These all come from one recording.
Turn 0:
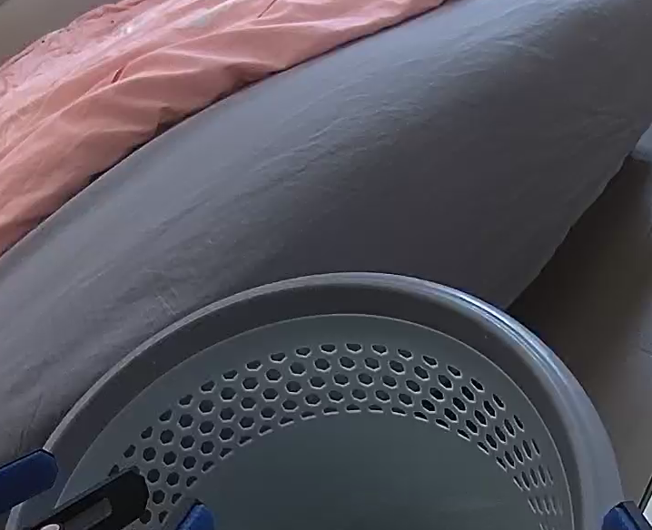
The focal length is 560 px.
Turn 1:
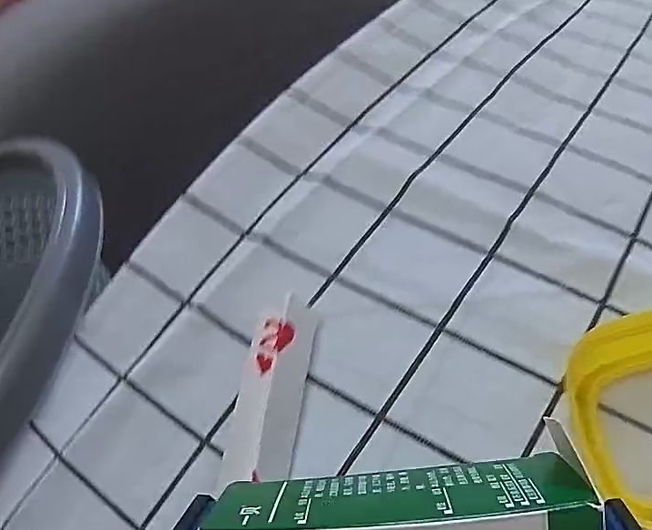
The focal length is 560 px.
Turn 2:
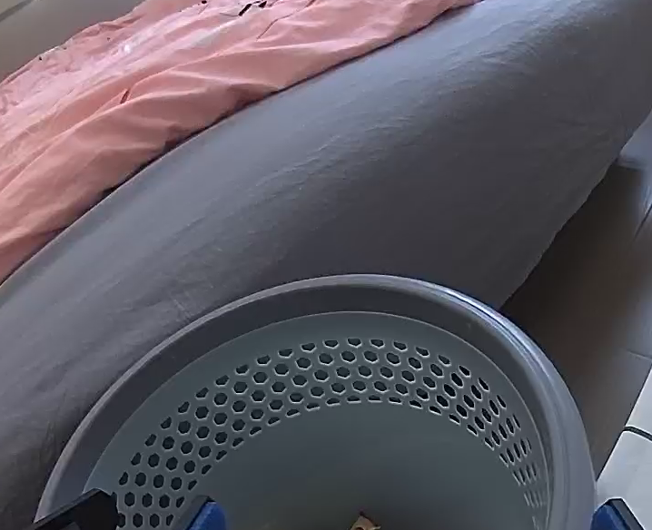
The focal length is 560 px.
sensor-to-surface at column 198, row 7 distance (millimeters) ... 1412
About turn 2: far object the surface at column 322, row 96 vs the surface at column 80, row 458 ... surface at column 322, row 96
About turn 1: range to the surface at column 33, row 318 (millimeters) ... 202
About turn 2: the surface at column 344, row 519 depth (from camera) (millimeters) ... 401
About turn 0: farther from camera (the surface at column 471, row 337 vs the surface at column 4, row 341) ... surface at column 4, row 341
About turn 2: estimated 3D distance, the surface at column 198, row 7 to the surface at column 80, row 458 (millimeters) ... 1423
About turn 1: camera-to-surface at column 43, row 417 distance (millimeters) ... 195
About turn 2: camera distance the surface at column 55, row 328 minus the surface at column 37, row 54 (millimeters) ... -1539
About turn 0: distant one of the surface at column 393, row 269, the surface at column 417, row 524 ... surface at column 393, row 269
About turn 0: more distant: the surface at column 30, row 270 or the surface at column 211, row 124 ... surface at column 211, row 124
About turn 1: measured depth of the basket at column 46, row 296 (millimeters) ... 209
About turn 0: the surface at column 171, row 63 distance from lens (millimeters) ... 489
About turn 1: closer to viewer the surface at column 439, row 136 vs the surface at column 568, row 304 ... surface at column 568, row 304
